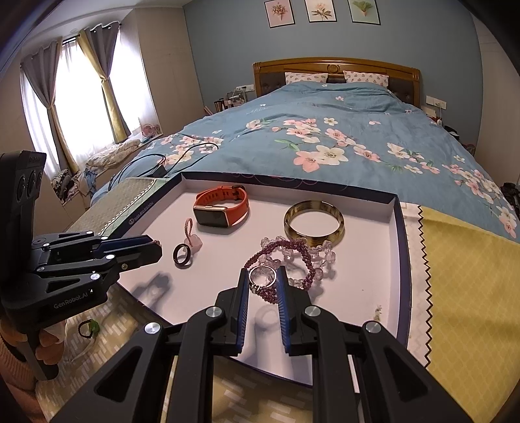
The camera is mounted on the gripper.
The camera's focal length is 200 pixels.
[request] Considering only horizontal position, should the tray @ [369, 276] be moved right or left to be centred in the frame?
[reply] left
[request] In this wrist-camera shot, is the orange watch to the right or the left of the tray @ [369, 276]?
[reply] left
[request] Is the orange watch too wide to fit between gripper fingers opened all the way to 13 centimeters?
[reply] no
